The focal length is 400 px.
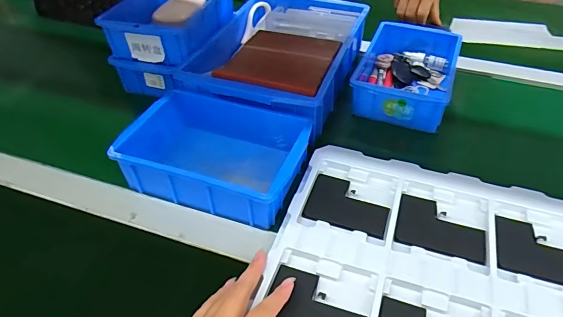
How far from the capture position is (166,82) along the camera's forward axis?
620mm

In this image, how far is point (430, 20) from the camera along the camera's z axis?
76.5 centimetres

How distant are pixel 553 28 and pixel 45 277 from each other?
0.95m

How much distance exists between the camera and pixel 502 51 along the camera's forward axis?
2.463 ft

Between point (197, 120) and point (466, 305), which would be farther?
point (197, 120)

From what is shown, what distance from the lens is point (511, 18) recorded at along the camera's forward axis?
826 millimetres

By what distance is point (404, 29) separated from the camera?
67.5 cm

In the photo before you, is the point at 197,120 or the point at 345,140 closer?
the point at 197,120

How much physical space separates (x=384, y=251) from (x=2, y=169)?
0.48 m

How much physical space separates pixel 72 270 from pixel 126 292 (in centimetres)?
8.7

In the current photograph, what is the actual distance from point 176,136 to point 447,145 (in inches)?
18.76

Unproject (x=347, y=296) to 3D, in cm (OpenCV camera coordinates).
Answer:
(6.2, 12.7, 37.7)

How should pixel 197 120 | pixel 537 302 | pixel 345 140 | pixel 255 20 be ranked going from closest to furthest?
pixel 537 302 → pixel 197 120 → pixel 345 140 → pixel 255 20

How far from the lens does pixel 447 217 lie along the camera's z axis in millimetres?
433

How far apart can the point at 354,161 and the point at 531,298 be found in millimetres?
231

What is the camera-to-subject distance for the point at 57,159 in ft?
4.89

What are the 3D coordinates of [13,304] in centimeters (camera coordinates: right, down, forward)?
(-26.5, 14.4, 43.1)

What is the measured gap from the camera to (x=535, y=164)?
2.186 ft

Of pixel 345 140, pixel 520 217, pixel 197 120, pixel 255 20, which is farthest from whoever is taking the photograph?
pixel 255 20

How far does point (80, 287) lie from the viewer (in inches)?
19.16

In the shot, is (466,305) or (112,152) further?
(112,152)

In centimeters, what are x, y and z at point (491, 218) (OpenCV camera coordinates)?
(22.9, 6.5, 42.6)

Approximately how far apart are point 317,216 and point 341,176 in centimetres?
6.5
